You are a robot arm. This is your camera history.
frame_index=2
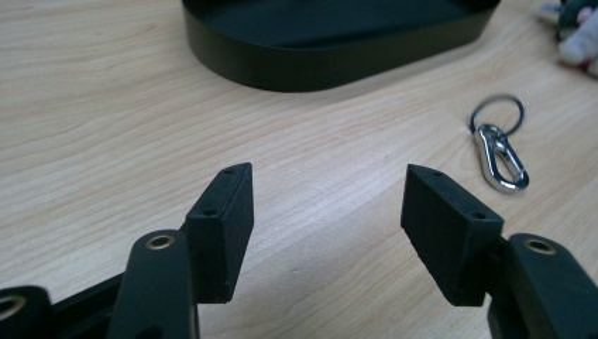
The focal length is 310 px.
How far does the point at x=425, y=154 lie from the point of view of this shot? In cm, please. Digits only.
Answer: 18.0
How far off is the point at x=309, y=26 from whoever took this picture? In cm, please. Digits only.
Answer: 26.2
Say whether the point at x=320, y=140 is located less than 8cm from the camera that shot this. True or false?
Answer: false
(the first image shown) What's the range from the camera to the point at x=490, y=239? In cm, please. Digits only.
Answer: 6.9
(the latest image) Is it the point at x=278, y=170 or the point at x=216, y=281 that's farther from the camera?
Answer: point at x=278, y=170
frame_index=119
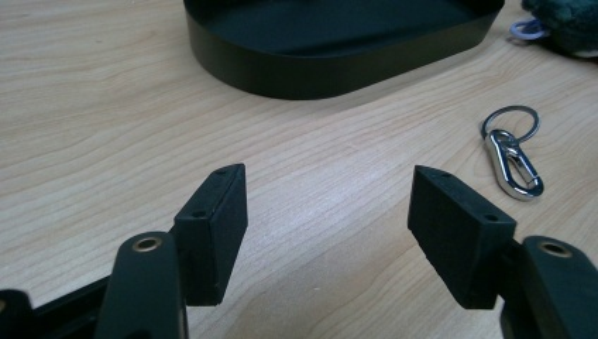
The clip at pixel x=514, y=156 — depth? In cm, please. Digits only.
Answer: 17.9
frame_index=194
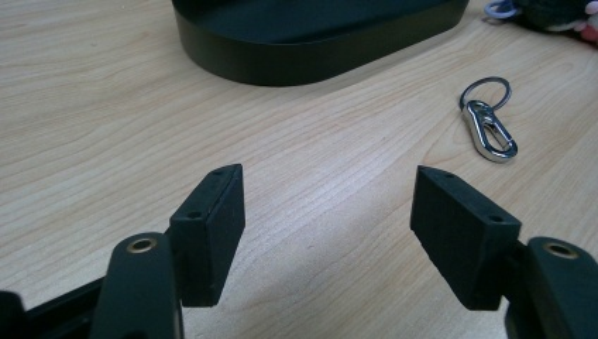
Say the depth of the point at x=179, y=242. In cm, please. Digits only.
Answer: 6.9
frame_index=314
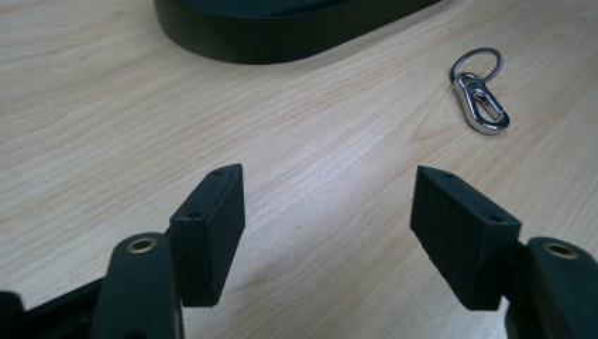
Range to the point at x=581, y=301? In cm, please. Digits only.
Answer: 4.9
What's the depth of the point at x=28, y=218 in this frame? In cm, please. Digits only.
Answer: 12.8
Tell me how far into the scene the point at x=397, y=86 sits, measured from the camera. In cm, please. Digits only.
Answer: 19.7
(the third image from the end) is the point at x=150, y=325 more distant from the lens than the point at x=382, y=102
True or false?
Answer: false
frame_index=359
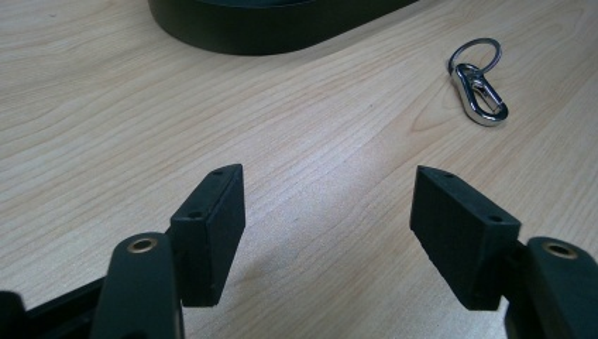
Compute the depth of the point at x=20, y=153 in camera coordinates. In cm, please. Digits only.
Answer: 14.2
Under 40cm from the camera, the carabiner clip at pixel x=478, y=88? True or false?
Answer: true
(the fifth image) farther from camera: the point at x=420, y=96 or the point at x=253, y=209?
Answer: point at x=420, y=96
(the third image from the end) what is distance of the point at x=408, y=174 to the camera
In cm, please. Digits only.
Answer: 16.9
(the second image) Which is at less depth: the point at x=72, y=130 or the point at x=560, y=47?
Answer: point at x=72, y=130
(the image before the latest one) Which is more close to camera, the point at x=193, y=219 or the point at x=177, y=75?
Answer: point at x=193, y=219
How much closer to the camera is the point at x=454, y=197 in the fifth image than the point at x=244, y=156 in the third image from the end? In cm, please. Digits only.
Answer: 9.4
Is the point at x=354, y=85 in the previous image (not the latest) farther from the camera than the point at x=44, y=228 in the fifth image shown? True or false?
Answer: true
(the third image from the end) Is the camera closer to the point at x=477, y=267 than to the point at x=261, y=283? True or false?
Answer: true
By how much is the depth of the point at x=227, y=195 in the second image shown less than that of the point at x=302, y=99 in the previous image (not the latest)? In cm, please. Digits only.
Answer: 10.3
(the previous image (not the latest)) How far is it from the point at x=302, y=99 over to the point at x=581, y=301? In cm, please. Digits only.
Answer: 15.5
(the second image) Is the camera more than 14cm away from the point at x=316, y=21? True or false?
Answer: true
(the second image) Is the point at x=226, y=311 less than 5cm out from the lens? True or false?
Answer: false
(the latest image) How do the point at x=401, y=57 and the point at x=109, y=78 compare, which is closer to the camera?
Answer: point at x=109, y=78
